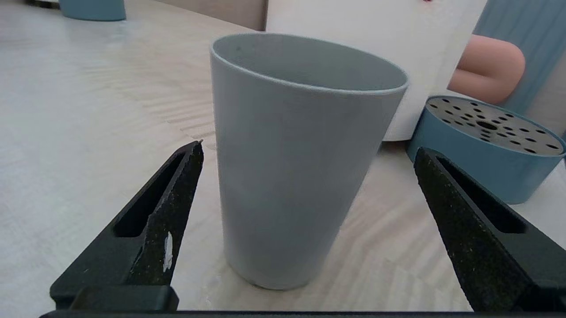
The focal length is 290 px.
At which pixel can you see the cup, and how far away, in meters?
(300, 176), 0.104 meters

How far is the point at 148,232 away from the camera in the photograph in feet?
0.248

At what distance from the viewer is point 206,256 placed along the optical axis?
0.531ft

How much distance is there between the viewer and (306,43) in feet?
0.471

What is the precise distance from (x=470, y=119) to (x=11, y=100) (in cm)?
44.5

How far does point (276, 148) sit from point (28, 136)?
0.248 metres

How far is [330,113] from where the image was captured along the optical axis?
89 mm

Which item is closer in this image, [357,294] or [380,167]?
[357,294]

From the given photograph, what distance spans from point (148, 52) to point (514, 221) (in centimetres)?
52.5

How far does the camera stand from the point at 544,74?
95.9cm

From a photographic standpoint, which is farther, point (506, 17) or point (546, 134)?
point (506, 17)

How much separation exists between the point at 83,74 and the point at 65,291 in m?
0.385

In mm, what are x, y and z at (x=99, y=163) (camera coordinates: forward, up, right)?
(218, -1, -141)

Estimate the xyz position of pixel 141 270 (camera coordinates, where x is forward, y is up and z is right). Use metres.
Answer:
(0.070, -0.026, -0.035)

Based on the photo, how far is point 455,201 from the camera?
0.299 feet

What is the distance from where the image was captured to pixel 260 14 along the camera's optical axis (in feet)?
4.889

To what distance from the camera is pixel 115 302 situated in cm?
5.6
